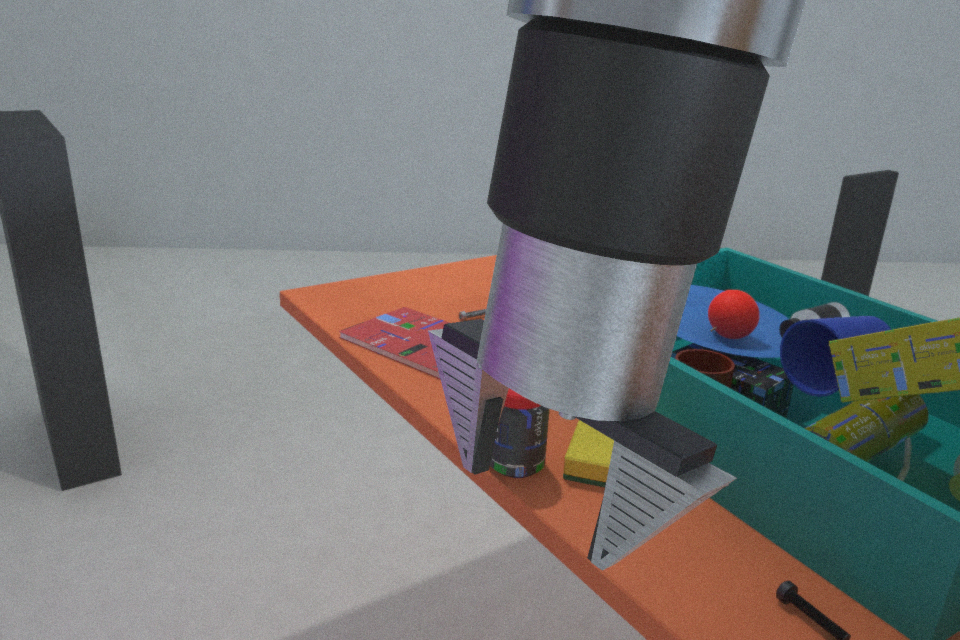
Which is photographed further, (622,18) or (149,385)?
(149,385)

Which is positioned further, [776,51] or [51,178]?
[51,178]

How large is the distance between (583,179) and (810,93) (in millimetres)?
4286

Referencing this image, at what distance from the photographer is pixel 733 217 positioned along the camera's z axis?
4176mm

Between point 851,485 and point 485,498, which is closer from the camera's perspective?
point 851,485

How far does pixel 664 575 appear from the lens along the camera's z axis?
26.45 inches

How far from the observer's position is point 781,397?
910 millimetres

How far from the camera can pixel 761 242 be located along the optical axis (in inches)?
166.91

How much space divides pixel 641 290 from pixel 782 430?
1.837 feet

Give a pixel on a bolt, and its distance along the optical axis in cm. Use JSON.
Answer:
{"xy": [821, 619], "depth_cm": 61.2}

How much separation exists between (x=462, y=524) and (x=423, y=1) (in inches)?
106.69

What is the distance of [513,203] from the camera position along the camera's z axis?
7.58 inches

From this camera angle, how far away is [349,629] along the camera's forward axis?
5.337 feet

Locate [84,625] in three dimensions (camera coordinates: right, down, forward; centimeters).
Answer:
(-84.4, 65.2, 161.1)

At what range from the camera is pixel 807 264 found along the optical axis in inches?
166.14

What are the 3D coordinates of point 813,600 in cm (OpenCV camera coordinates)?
(28.7, 24.1, 64.9)

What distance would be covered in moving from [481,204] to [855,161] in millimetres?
2041

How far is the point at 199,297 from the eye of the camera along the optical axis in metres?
3.419
